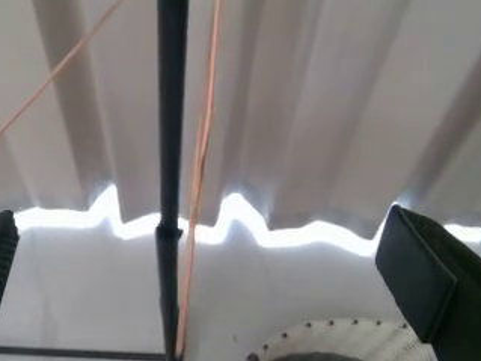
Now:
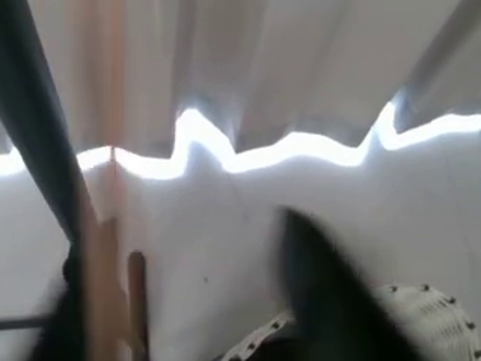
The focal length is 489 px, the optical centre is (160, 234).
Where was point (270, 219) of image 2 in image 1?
[292, 292]
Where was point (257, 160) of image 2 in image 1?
[285, 239]
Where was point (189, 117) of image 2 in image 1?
[233, 198]
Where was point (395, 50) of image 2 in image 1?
[395, 160]
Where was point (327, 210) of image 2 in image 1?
[343, 290]
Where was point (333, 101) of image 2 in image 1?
[349, 198]
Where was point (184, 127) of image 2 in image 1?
[228, 206]
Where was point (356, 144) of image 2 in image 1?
[370, 237]
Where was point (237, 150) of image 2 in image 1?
[270, 228]
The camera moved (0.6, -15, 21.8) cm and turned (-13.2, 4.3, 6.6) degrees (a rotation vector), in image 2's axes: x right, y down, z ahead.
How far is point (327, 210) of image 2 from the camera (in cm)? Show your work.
Match in image 1: (343, 290)
Lens distortion: small
Without the rotation = (343, 290) rotated by (13.2, -4.3, -6.6) degrees = (302, 158)
Shift in y = 158 - 210 = -52 px
Pixels from centre = 158 - 234 = -76 px
Depth = (focal length * move down - pixels from centre * move ahead) / shift = (489 * (-15) - (-76) * 21.8) / (-52) = (-7335 - (-1656.8)) / (-52) = -5678.2 / (-52) = 109.2 cm
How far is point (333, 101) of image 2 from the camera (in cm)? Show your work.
Match in image 1: (349, 198)
Lens distortion: small
Without the rotation = (349, 198) rotated by (13.2, -4.3, -6.6) degrees = (304, 63)
Shift in y = 63 - 101 = -38 px
Pixels from centre = 63 - 234 = -171 px
Depth = (focal length * move down - pixels from centre * move ahead) / shift = (489 * (-15) - (-171) * 21.8) / (-38) = (-7335 - (-3727.8)) / (-38) = -3607.2 / (-38) = 94.9 cm
